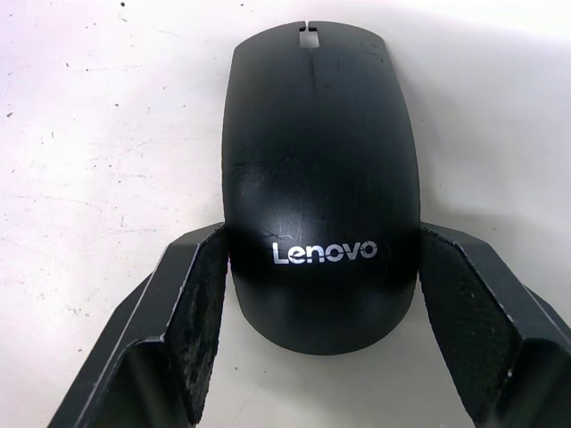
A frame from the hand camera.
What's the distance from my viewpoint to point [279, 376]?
About 99 mm.

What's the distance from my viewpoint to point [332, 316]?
About 88 mm.

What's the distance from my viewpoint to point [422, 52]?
About 125 mm.

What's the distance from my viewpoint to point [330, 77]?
About 104 mm.

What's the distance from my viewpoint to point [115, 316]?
About 62 mm.

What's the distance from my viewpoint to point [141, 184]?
About 121 mm.

